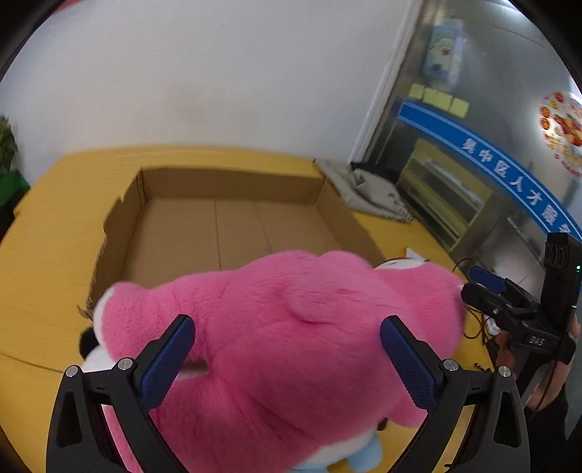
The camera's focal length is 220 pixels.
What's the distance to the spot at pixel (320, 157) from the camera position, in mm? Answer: It's 963 mm away.
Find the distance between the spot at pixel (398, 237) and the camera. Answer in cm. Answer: About 63.5 cm.
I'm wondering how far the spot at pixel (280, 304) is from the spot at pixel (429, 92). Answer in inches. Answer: My estimate is 43.2 in.
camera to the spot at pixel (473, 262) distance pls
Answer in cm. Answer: About 61.0 cm from the camera.
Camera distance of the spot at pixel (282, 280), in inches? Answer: 4.6 in from the camera.
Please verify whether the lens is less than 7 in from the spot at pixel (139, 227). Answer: No
